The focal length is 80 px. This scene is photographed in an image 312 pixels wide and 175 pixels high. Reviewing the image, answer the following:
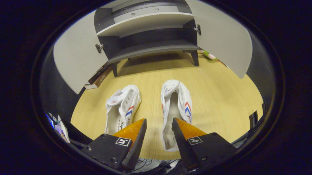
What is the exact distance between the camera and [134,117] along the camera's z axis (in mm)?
226

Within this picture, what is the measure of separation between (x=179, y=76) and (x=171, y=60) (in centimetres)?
18.1

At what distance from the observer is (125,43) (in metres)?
0.469

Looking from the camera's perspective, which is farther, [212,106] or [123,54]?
[123,54]

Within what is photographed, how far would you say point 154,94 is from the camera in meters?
0.282

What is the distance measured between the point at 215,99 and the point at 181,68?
240 millimetres

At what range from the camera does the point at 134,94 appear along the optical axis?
0.787 feet

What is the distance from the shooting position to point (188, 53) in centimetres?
48.8

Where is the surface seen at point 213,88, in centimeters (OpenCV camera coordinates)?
(22.2, -0.7, 24.5)

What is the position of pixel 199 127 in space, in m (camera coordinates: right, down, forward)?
(0.118, 0.118, 0.166)

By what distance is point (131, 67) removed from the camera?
470mm

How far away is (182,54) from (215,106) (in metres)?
0.467

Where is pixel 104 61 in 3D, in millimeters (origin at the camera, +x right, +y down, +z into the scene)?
(-259, -160, 299)

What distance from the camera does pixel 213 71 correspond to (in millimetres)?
307

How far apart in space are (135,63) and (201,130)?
538mm

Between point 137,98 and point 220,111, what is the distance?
0.278 metres

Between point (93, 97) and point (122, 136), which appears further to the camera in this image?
point (93, 97)

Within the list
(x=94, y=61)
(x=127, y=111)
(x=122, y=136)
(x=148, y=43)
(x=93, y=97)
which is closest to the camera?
(x=122, y=136)

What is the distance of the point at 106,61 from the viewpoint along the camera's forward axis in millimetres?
311

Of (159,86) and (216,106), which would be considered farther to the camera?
(159,86)

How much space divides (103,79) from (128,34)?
1.386ft

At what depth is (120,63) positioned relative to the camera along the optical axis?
0.584 metres

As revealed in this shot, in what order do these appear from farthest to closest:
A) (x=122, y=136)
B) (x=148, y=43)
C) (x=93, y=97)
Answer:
1. (x=148, y=43)
2. (x=93, y=97)
3. (x=122, y=136)
